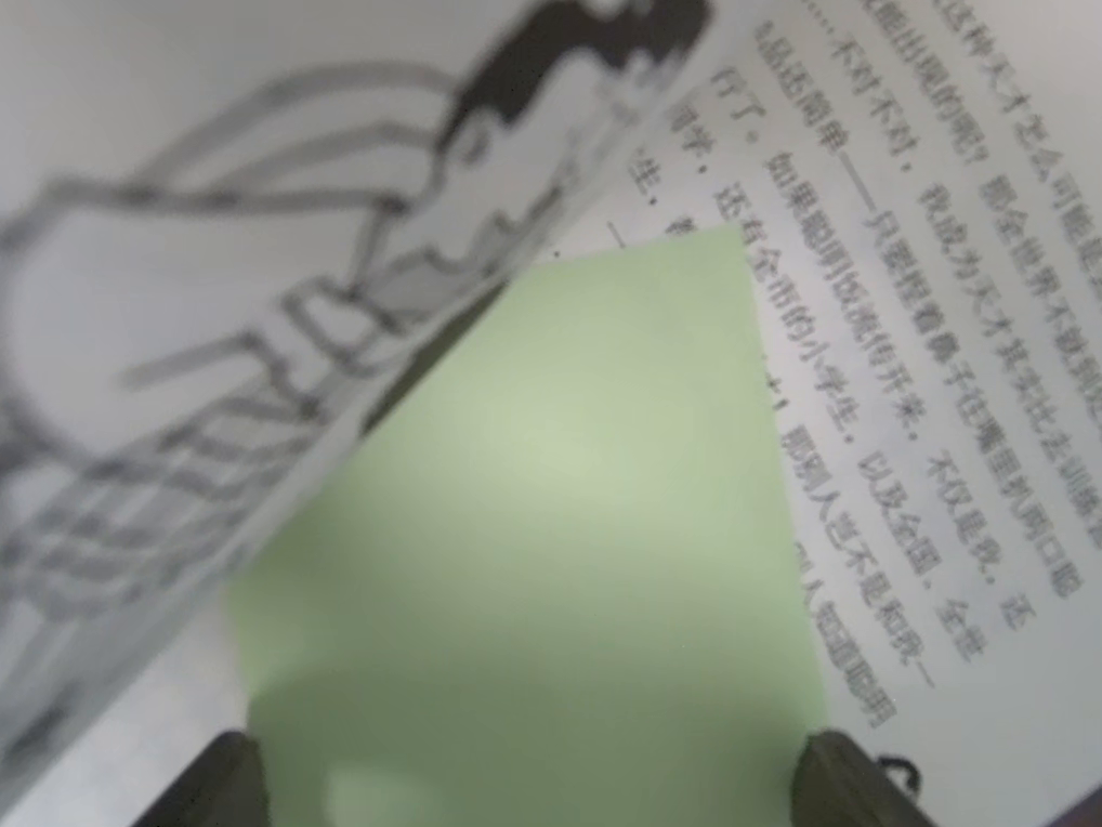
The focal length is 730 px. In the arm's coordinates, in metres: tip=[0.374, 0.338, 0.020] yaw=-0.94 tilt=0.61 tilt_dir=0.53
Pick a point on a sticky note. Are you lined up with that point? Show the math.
Sticky note: pixel (542, 569)
Going straight down, the gripper lands at: (529, 755)
Offset right in the image ~ 0.002 m
Offset up in the image ~ 0.023 m
Image right, in the arm's axes = (cos(yaw), sin(yaw)) = (cos(-0.94), sin(-0.94)) = (0.590, -0.808)
Image up, in the arm's axes = (-sin(yaw), cos(yaw)) = (0.808, 0.590)
Move = offset right * image right + offset up * image up = 0.002 * (0.590, -0.808) + 0.023 * (0.808, 0.590) = (0.020, 0.012) m
Target = tip + move = (0.374, 0.338) + (0.020, 0.012) = (0.394, 0.350) m
Distance to move = sqrt(0.020**2 + 0.012**2) = 0.023 m
Lined up (within 0.02 m)? 0.023 >= 0.02, so no
